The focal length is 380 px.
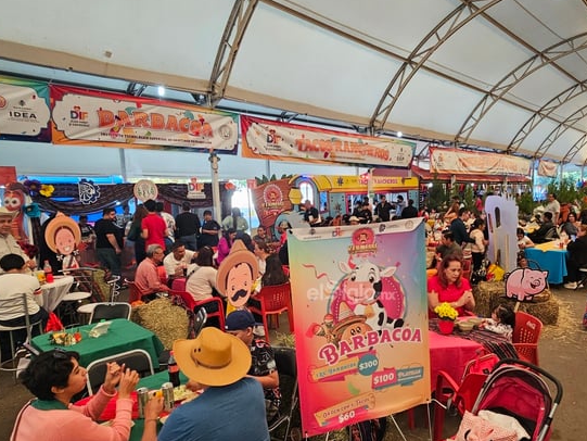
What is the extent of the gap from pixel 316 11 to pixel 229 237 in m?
4.64

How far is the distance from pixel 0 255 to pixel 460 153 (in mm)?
13625

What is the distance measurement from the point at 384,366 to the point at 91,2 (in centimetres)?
618

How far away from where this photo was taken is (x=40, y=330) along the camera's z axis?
4812mm

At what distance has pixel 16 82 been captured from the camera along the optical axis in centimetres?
532

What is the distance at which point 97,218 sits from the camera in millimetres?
9485

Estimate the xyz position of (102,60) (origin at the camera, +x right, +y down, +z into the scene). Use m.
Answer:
(-2.96, -2.47, 6.21)

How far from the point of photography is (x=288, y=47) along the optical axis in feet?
25.9

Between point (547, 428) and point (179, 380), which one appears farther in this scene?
point (179, 380)

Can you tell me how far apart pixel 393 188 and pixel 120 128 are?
1043 cm

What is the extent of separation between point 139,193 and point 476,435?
820 cm

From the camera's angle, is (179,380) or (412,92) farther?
(412,92)

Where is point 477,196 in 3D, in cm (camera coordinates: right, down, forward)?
(821, -104, 1678)

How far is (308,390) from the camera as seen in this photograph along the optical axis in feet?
6.85

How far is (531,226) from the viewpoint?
9.95m

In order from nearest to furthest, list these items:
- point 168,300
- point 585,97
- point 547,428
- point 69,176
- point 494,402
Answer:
point 547,428, point 494,402, point 168,300, point 69,176, point 585,97

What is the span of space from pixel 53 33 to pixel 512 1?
9307mm

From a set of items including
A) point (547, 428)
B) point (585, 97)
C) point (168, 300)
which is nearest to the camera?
point (547, 428)

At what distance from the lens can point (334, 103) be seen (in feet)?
32.3

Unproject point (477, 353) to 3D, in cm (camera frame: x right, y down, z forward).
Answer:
(143, 103, 284)

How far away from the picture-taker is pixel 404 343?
7.57ft

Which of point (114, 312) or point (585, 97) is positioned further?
point (585, 97)

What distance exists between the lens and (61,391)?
1.81 metres
